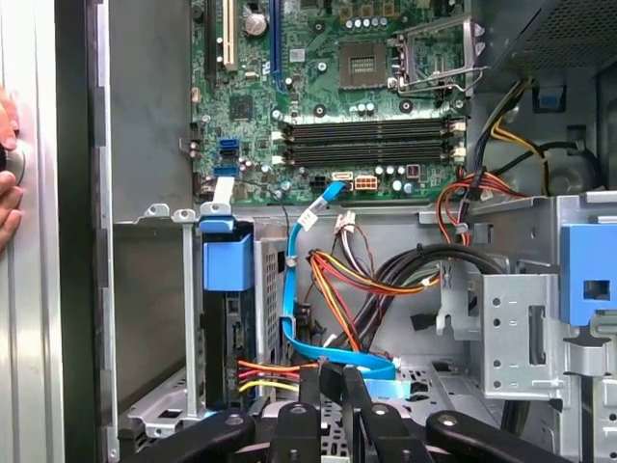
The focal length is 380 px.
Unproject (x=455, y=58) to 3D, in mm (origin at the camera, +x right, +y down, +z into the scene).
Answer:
(125, -152, 322)

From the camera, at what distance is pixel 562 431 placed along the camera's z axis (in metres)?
0.181

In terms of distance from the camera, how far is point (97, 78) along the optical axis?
0.203m

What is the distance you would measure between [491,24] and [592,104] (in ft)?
0.392

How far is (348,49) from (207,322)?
0.260m

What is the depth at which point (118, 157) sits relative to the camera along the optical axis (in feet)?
0.840

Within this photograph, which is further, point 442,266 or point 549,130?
point 549,130

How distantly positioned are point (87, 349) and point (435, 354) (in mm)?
276

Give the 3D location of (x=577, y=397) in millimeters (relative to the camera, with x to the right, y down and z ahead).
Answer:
(128, 77, 180)

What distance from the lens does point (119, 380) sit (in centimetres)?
23.2

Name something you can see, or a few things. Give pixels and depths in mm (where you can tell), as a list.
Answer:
- flat blue data cable [291, 290]
- motherboard [337, 87]: 336 mm
- disk [229, 319]: 210 mm

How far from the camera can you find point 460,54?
0.322 m

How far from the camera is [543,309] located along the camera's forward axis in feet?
0.593

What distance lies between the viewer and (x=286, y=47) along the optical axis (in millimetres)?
342

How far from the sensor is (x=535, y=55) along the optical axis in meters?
0.262

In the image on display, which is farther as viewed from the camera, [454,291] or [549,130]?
[549,130]

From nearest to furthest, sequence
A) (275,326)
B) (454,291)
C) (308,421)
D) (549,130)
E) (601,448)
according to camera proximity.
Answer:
(308,421) < (601,448) < (275,326) < (454,291) < (549,130)

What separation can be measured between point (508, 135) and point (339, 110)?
13.9cm
